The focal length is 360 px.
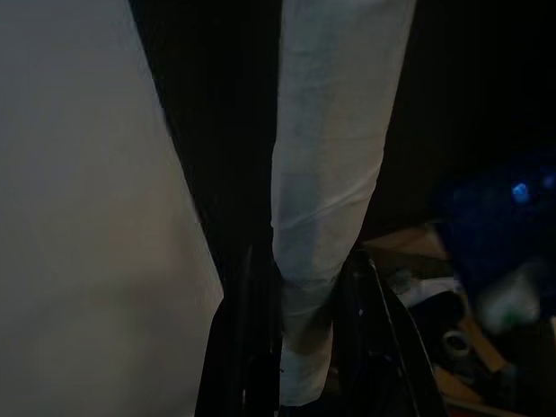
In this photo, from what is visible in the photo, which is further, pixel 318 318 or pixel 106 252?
pixel 106 252

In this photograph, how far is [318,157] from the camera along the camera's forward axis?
0.06m

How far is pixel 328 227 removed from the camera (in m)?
0.07

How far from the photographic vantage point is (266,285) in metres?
0.07

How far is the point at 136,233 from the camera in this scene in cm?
41.2

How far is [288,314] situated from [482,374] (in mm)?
843

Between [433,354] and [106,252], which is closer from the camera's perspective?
[106,252]

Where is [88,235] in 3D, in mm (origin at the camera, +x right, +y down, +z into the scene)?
(-200, 28, 382)

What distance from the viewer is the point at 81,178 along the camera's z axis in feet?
1.14

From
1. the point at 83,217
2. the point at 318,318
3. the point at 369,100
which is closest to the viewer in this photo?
the point at 369,100

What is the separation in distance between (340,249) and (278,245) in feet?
0.04

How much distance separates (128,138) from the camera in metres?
0.35

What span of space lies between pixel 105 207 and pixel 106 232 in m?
0.03

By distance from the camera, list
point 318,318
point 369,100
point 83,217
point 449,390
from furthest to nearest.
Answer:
point 449,390
point 83,217
point 318,318
point 369,100

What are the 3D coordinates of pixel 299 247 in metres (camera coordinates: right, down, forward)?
(0.004, 0.008, 0.073)

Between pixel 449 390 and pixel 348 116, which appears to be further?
pixel 449 390

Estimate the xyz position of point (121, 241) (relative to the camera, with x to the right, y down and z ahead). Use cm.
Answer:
(-17.6, 3.7, 40.8)

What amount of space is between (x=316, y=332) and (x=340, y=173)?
4.8cm

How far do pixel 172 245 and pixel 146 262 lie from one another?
1.41 inches

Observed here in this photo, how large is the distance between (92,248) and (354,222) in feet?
1.28

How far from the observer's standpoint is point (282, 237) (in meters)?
0.07

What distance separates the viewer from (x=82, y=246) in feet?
1.27

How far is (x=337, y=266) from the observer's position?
0.08m
